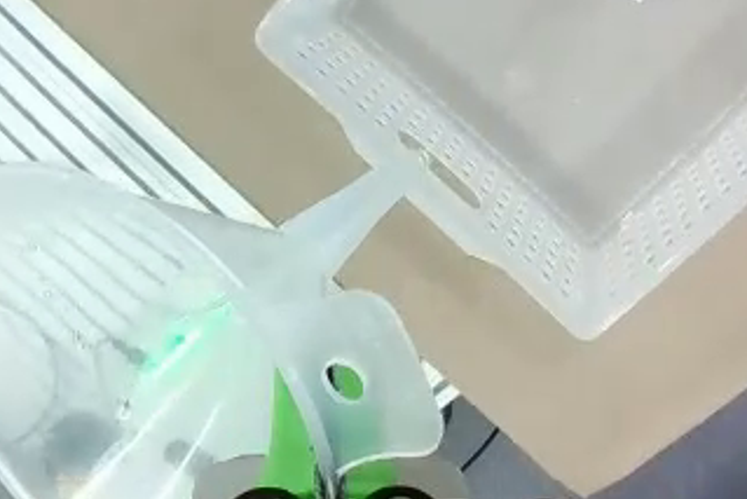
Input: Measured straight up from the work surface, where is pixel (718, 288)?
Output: 0 cm
